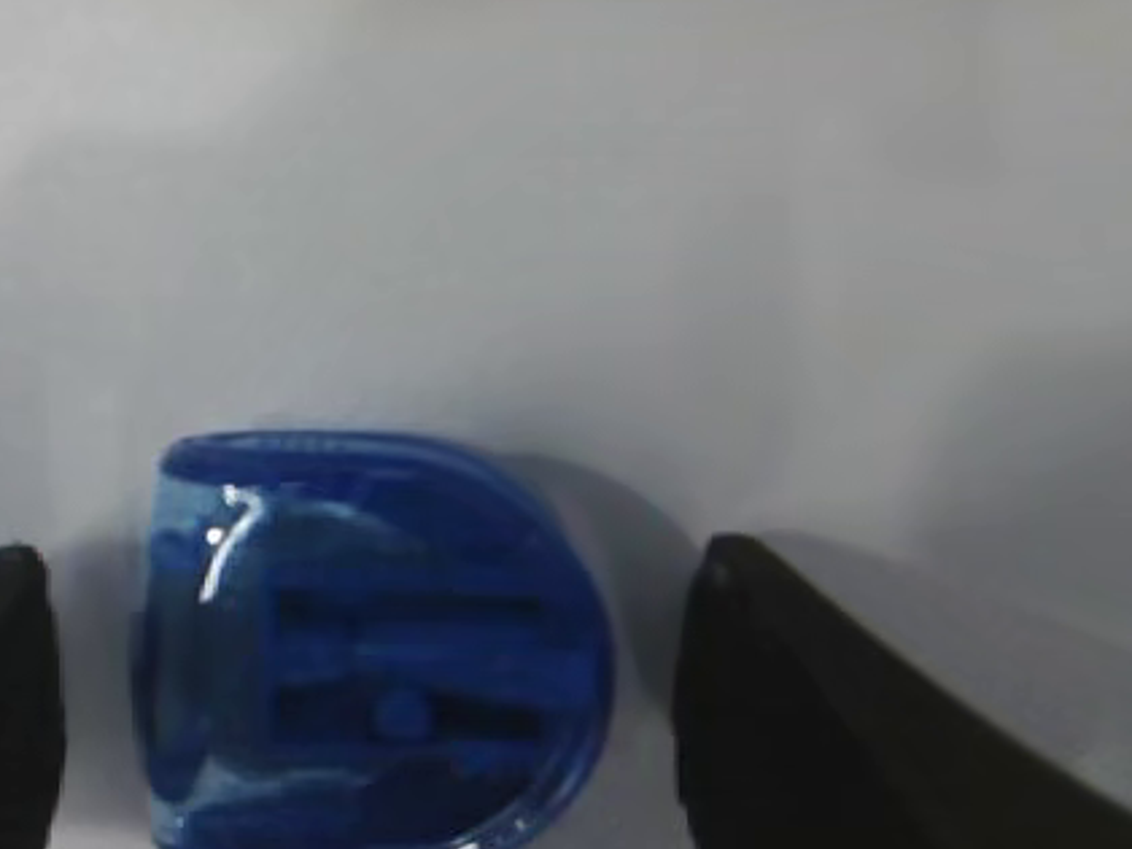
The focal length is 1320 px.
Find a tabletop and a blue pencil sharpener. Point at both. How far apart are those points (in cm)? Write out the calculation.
Tabletop: pixel (313, 109), depth ~ 12.7 cm
Blue pencil sharpener: pixel (375, 691), depth ~ 11.1 cm
Gap across the image ~ 5.2 cm
Depth gap = 12.7 - 11.1 = 1.6 cm
Distance = sqrt(gap across the image**2 + depth gap**2) = sqrt(5.2**2 + 1.6**2) = 5.4 cm
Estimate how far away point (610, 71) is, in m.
0.127
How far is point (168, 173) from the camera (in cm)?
12.8
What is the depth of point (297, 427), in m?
0.127
